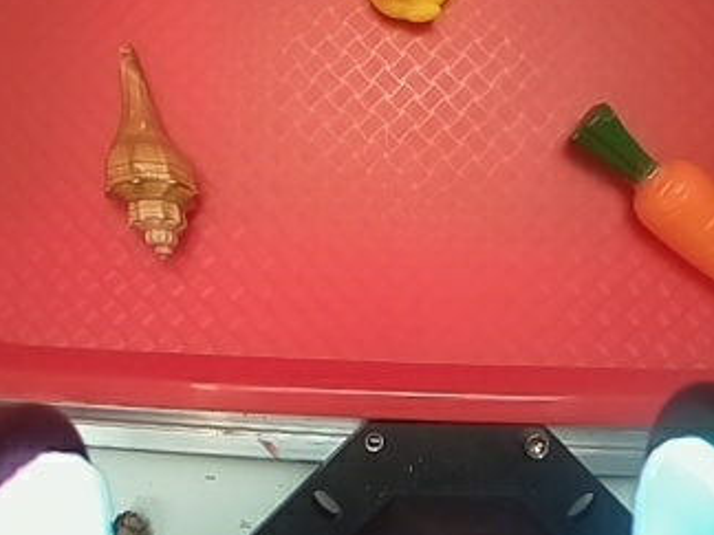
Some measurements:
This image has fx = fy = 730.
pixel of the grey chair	Not in view
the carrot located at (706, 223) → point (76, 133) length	0.247 metres
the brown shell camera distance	0.271 metres
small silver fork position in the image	Not found
